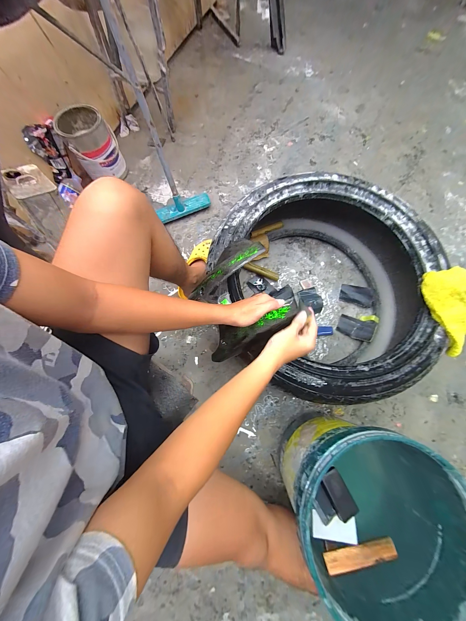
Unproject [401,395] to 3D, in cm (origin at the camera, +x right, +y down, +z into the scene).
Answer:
(57.7, 29.0, 71.0)

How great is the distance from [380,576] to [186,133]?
5.320 feet

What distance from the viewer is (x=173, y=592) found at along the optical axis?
1.832 feet

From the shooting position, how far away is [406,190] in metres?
0.96

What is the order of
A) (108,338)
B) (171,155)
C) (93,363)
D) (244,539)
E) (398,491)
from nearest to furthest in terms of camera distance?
(93,363), (108,338), (244,539), (398,491), (171,155)

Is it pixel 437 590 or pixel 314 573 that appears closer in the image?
pixel 314 573

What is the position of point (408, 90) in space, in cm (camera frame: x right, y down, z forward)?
(96.9, -122.0, 114.9)

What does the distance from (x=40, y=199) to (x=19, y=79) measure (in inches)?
15.89

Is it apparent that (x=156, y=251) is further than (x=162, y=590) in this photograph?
No

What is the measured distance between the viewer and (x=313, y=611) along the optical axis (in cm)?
56.3

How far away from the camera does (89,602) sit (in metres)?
0.14

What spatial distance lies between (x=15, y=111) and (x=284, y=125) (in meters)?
1.07

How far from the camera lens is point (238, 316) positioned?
0.40m

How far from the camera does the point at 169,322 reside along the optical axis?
13.68 inches

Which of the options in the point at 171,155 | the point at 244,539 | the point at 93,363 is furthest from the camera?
the point at 171,155

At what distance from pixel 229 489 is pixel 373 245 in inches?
35.45

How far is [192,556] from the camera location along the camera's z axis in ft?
1.23

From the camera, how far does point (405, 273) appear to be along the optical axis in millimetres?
737

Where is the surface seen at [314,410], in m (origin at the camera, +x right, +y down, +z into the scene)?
(0.267, 0.330, 0.684)

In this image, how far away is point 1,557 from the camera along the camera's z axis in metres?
0.13

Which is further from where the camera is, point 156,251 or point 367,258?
point 367,258

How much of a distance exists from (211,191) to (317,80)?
0.97m

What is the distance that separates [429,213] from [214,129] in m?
1.07
